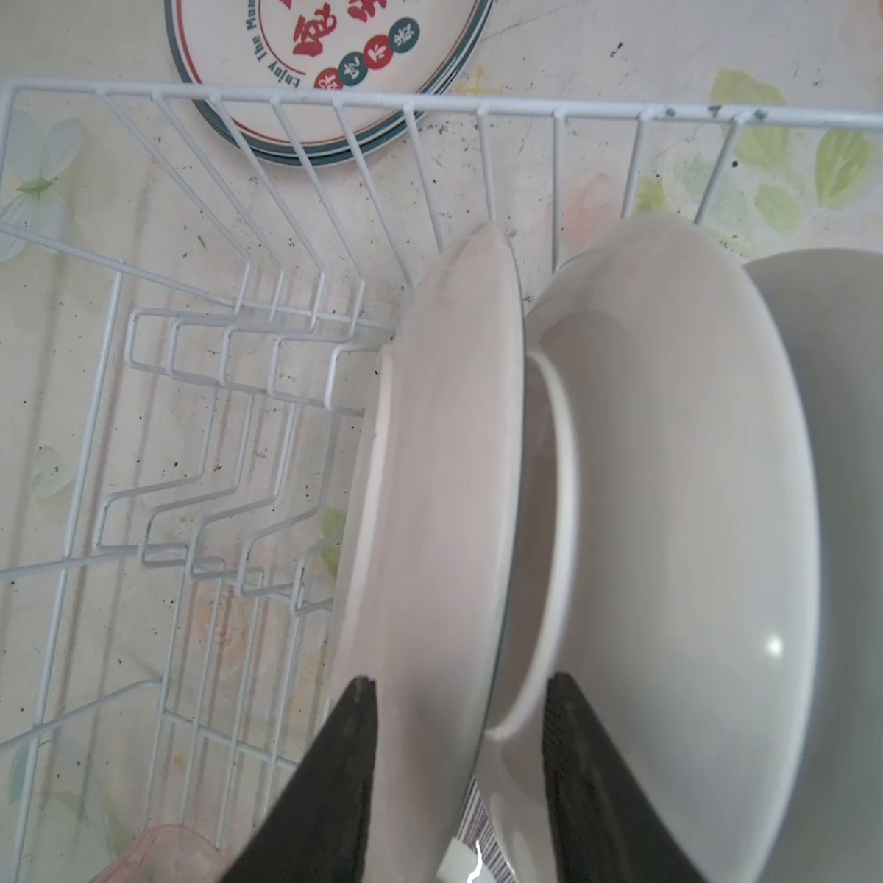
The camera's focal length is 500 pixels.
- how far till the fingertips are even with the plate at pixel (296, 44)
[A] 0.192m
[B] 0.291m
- [B] 0.291m
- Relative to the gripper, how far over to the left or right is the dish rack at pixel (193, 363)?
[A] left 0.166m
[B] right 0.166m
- [A] left 0.166m
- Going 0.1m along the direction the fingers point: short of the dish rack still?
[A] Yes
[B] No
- [A] Yes
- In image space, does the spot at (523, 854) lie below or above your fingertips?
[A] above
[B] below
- [B] below
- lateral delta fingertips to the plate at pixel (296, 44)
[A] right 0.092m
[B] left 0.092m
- [B] left 0.092m
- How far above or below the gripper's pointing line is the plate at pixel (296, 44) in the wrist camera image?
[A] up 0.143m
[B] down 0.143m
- [A] up 0.143m
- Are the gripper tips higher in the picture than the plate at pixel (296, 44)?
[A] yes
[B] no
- [B] no
